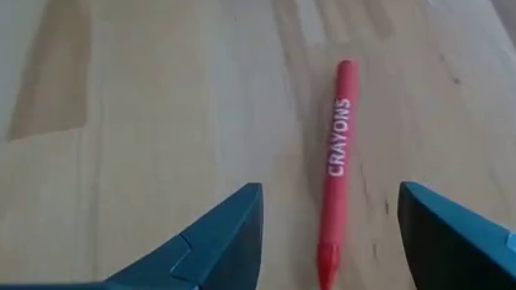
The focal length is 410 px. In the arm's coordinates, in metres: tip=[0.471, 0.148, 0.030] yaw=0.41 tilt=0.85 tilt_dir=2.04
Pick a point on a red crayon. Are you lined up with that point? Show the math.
Red crayon: pixel (332, 169)
Going straight down, the gripper lands at: (334, 224)
Gap right in the picture: about 0.001 m
Gap up in the picture: about 0.019 m
Picture right, in the arm's axes = (cos(yaw), sin(yaw)) = (cos(0.41), sin(0.41)) = (0.917, 0.399)
Picture up, in the arm's axes = (-sin(yaw), cos(yaw)) = (-0.399, 0.917)
Move = gap right * picture right + gap up * picture up = 0.001 * (0.917, 0.399) + 0.019 * (-0.399, 0.917) = (-0.007, 0.018) m
Target = tip + move = (0.471, 0.148) + (-0.007, 0.018) = (0.464, 0.166) m
Length of the move = sqrt((-0.007)^2 + 0.018^2) = 0.019 m
Lined up (within 0.02 m)? 0.019 < 0.02, so yes
